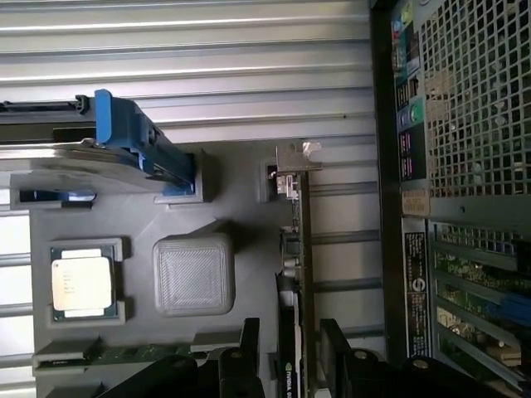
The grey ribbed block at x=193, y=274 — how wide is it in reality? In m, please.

0.028m

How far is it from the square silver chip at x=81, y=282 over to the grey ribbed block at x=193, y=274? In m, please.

0.160m

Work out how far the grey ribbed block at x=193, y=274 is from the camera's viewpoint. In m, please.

0.114m

